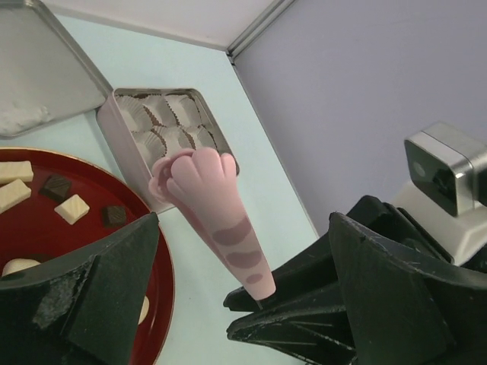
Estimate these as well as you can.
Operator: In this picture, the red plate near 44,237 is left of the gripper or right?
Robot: left
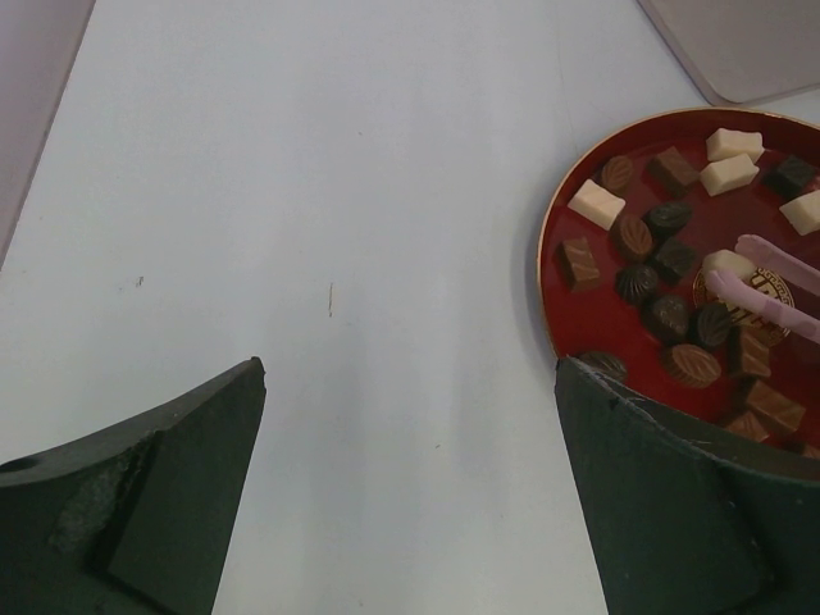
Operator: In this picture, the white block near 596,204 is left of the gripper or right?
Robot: right
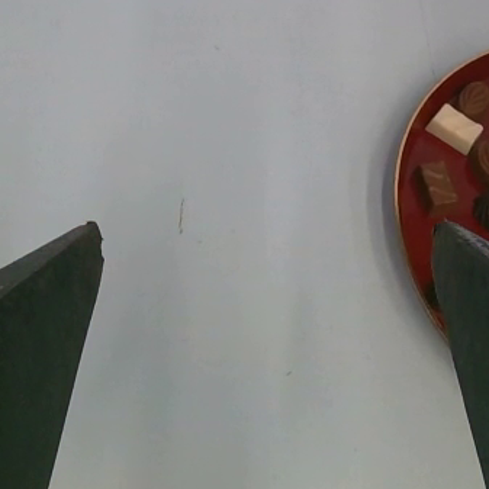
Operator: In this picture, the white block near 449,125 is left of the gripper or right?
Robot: right
